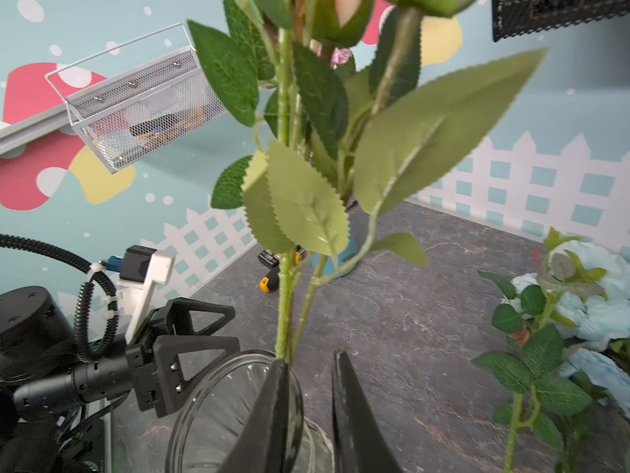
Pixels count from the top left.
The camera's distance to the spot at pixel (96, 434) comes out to four hundred forty-one millimetres.
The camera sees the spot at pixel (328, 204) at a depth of one hundred twelve millimetres.
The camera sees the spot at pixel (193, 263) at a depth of six hundred ninety-eight millimetres.
